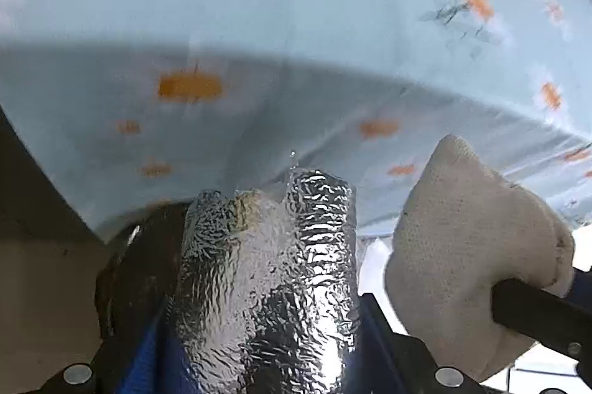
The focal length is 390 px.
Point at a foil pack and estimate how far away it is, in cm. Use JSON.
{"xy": [263, 387], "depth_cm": 8.2}
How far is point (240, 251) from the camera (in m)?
0.093
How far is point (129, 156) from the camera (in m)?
0.221
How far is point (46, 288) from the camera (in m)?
0.795
